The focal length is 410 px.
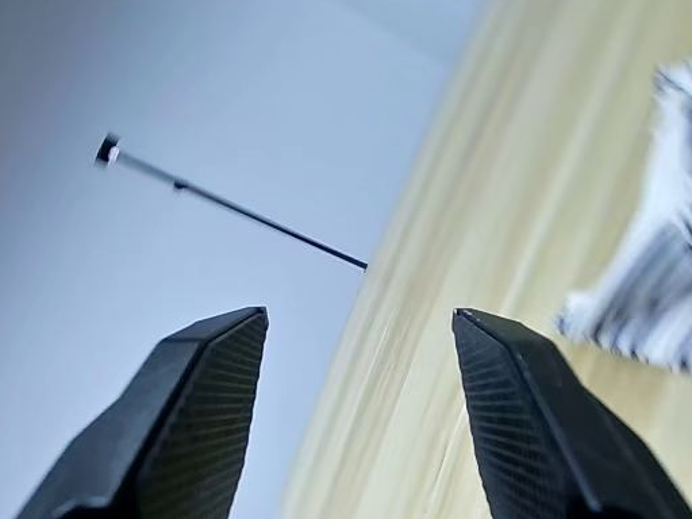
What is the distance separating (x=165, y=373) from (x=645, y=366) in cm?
23.1

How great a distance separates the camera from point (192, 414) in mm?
64

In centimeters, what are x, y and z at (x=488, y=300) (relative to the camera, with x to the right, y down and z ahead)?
(13.5, 3.9, 37.5)

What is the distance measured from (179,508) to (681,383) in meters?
0.221

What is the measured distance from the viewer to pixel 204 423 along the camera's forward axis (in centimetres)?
6.7

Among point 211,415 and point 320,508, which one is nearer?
point 211,415

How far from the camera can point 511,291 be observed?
0.347 metres

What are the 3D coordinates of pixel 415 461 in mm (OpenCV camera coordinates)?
(67, 195, 376)

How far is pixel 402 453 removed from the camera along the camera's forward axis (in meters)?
0.411

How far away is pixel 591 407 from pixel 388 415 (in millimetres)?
461

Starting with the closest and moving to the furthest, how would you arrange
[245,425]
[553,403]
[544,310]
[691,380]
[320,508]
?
[553,403] < [245,425] < [691,380] < [544,310] < [320,508]

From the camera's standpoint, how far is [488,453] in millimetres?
74

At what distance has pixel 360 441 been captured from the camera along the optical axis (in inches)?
21.32

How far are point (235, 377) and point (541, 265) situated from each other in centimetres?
30.2

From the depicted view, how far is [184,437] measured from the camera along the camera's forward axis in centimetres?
6.1

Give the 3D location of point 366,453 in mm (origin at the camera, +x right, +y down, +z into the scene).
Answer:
(26, 248, 501)

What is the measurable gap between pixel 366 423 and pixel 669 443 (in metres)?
0.419

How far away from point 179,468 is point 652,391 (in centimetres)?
22.4

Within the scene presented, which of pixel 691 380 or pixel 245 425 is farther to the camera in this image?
pixel 691 380

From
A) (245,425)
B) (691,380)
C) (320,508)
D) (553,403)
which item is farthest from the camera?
(320,508)

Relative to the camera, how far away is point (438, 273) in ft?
1.765

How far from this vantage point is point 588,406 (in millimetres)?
58
